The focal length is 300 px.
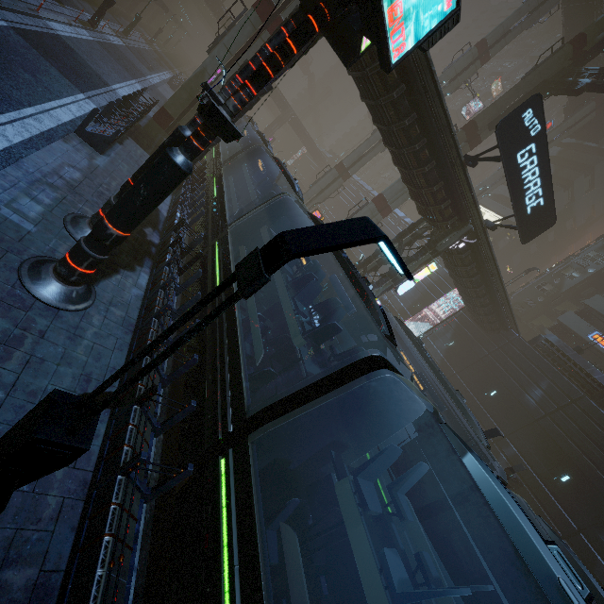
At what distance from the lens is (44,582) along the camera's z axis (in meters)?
3.76

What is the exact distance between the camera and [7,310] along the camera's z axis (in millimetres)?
5359

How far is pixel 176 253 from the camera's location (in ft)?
29.2

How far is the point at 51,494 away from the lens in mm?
4320

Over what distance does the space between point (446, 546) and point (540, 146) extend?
16683 millimetres

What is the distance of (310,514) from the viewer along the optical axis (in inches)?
255

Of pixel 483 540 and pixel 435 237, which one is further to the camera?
pixel 435 237

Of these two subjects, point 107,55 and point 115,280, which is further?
point 107,55

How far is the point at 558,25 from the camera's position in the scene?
68.6 metres

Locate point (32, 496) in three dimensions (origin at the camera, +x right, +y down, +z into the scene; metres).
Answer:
(-3.70, 2.68, 4.15)

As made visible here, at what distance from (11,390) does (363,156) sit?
3709cm

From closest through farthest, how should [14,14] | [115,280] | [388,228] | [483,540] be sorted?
[115,280] → [483,540] → [14,14] → [388,228]

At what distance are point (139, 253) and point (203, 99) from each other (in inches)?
242

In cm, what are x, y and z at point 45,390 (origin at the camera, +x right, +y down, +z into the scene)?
(-432, 149, 509)

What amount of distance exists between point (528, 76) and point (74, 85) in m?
30.8

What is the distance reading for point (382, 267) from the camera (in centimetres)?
4022

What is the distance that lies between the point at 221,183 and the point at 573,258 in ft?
140

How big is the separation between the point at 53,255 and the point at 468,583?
13378 mm

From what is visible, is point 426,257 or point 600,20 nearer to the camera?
point 426,257

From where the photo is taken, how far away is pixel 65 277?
6.21 metres

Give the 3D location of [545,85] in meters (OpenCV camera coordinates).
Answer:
(18.89, -16.83, 23.47)

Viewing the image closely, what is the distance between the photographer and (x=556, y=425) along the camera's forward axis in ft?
70.2

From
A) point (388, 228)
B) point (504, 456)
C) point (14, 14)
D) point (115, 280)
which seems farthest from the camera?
point (388, 228)
